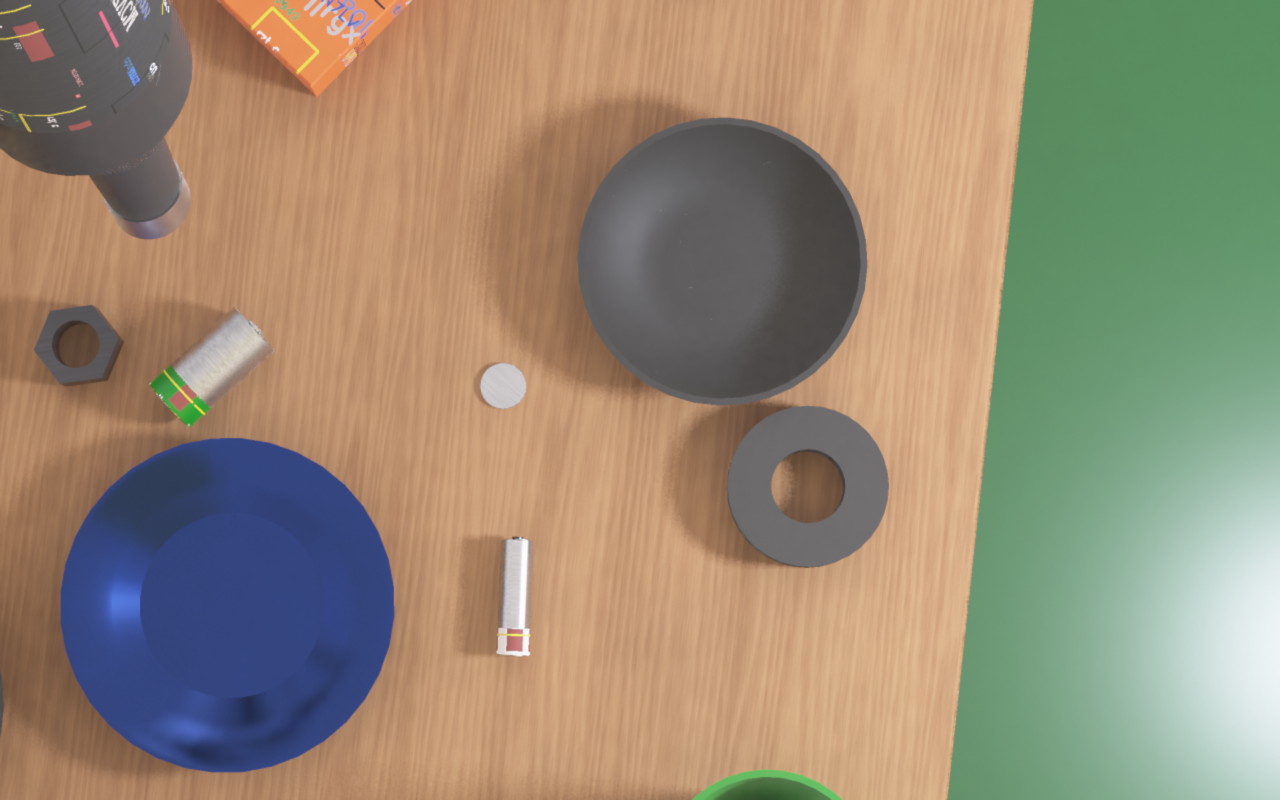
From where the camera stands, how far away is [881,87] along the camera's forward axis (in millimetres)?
1486

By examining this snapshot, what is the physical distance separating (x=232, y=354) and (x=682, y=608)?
224mm

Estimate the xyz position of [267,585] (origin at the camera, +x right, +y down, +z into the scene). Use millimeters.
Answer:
(-162, 81, 1465)

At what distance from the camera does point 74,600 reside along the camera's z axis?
57.07 inches

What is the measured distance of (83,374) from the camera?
145.9 cm

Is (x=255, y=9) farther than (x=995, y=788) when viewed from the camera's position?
No

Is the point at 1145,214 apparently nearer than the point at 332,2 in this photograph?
No

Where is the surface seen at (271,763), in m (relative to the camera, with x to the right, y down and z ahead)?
(-0.158, 0.156, 1.443)

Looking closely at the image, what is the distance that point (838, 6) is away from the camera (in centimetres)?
148.9

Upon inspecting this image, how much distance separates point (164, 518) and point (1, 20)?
474 millimetres

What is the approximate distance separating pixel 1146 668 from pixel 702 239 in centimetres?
71.7

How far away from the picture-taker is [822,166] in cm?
145.4

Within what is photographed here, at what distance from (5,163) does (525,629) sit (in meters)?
0.308

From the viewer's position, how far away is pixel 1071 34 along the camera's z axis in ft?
6.954

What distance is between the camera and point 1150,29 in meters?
2.120

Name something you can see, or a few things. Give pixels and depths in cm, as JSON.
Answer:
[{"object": "nut", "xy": [55, 333], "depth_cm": 146.2}]

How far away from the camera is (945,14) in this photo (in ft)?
4.883
